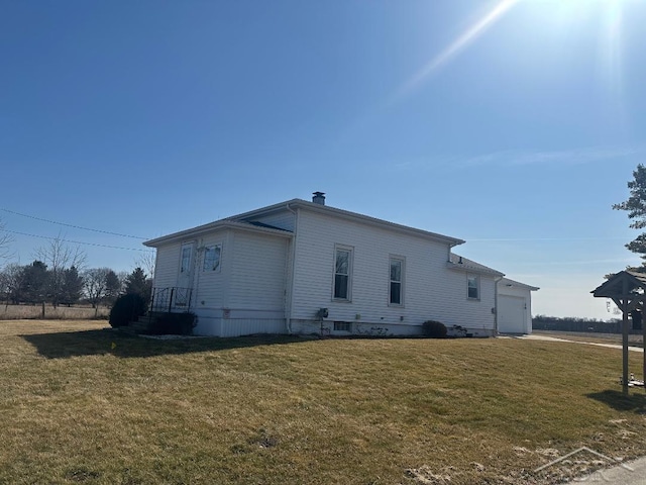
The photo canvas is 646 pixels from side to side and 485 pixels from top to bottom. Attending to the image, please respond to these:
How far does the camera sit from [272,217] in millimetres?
16391

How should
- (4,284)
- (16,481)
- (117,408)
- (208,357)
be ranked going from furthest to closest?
(4,284) > (208,357) > (117,408) > (16,481)

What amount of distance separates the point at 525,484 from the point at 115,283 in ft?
204

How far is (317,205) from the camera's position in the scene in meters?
15.3

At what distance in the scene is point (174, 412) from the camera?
237 inches

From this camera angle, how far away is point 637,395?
32.0 ft

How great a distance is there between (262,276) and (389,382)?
7014 millimetres

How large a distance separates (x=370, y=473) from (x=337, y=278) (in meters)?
11.8

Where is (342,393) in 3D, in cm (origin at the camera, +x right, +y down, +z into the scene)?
(31, 236, 754)

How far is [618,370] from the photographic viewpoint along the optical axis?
12.8m

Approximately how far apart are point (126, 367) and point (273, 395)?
3.03 meters

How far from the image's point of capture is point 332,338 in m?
14.3

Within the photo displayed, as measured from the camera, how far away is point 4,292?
54688mm

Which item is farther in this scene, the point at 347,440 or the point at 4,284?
the point at 4,284

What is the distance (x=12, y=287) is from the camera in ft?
178

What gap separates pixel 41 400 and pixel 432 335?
14864mm

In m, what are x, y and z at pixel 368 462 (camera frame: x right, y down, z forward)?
(0.48, 2.30, 5.04)

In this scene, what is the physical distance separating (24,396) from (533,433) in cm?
684

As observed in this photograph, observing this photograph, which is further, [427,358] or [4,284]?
[4,284]

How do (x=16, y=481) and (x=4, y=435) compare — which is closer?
(x=16, y=481)

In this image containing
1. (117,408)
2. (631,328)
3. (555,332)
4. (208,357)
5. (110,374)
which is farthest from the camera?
(555,332)

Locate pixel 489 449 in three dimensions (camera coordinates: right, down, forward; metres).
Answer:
(2.00, 2.48, 5.79)

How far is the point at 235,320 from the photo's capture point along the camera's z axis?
13922 millimetres
